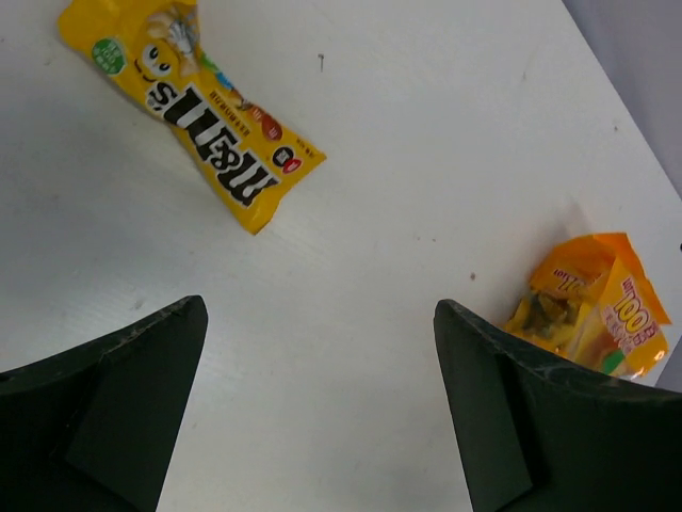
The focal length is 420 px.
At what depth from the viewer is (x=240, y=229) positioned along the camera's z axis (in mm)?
252

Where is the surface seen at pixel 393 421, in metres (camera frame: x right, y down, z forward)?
(0.050, 0.133, 0.344)

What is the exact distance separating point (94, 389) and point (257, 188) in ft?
0.544

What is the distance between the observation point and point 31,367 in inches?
3.35

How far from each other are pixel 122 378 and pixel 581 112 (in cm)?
40.5

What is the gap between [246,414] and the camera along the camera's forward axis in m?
0.282

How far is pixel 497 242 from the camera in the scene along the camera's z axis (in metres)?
0.349

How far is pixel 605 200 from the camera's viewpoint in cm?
40.1

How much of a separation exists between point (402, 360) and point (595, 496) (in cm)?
27.4

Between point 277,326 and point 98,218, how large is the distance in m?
0.124

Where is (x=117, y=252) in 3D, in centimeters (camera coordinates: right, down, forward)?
(-11.7, -0.4, 22.5)

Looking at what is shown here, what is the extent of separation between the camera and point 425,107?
0.949ft

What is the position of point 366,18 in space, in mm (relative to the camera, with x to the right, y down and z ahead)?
(20, -149, 256)

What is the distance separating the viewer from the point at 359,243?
0.955ft

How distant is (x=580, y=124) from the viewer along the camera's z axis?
0.362 metres

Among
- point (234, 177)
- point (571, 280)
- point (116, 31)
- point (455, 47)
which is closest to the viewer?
point (116, 31)

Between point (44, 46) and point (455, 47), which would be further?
point (455, 47)

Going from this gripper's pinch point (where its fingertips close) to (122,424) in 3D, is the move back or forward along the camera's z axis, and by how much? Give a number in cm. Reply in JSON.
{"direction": "back", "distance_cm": 5.6}

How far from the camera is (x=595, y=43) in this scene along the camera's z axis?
1.130ft

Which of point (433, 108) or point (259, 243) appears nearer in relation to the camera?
point (259, 243)

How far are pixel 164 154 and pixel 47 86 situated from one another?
0.192 feet

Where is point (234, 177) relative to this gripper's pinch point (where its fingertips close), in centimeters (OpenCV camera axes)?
(-4.7, -6.1, 7.3)

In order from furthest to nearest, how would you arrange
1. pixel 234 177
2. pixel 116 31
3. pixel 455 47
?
pixel 455 47 > pixel 234 177 > pixel 116 31

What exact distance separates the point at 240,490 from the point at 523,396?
0.273m

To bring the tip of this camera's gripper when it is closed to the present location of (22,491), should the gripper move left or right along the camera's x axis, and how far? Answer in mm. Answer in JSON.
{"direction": "left", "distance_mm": 46}

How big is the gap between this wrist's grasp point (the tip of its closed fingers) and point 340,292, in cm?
14.4

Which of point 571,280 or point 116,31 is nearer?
point 116,31
